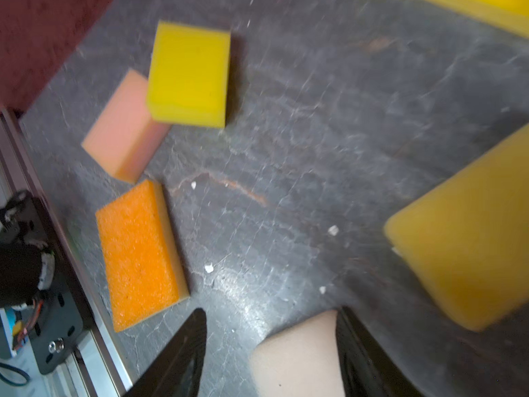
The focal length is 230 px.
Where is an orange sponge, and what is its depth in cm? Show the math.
Pixel: (147, 285)
Edges: (122, 195), (152, 314)
Apparent span = √((152 − 122)² + (314 − 195)²) = 123 px
Actual span ≈ 11.4 cm
Depth = focal length × actual span ÷ apparent span = 230 × 11.4 ÷ 123 = 21.3 cm
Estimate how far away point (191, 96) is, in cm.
21.1
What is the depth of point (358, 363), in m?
0.074
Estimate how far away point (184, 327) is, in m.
0.081
